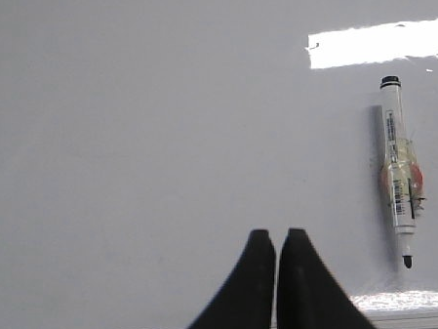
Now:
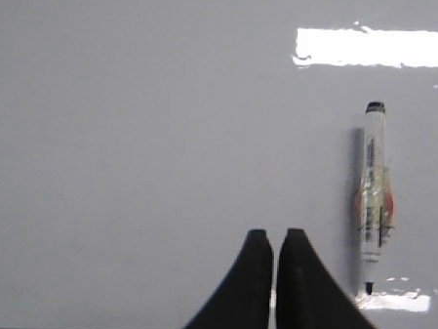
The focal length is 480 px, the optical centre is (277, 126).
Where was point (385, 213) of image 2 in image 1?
[414, 185]
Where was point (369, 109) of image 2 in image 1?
[383, 84]
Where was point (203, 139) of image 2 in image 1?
[222, 135]
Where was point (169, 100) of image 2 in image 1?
[185, 102]
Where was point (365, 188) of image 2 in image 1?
[390, 163]
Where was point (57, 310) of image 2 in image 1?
[96, 317]
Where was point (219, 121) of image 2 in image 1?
[237, 116]
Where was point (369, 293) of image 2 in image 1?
[408, 266]
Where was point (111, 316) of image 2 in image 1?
[150, 317]
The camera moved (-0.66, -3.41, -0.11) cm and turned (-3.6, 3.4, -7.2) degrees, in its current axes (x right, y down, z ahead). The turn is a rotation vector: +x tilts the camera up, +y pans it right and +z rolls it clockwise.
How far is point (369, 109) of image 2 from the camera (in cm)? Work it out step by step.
Match in image 1: (383, 84)
Lens distortion: small
Without the rotation = (383, 84) rotated by (3.6, -3.4, 7.2) degrees = (360, 66)
Disparity in y = 66 - 109 = -43 px
Pixels from centre = 66 - 126 = -60 px
Depth = (focal length * move down - pixels from centre * move ahead) / disparity = (480 * (-3.41) - (-60) * (-0.11)) / (-43) = (-1636.8 - 6.6) / (-43) = -1643.4 / (-43) = 38.2 cm
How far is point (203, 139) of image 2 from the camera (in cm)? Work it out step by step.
Match in image 1: (222, 135)
Lens distortion: small
Without the rotation = (222, 135) rotated by (3.6, -3.4, 7.2) degrees = (194, 96)
Disparity in y = 96 - 139 = -43 px
Pixels from centre = 96 - 126 = -30 px
Depth = (focal length * move down - pixels from centre * move ahead) / disparity = (480 * (-3.41) - (-30) * (-0.11)) / (-43) = (-1636.8 - 3.3) / (-43) = -1640.1 / (-43) = 38.1 cm
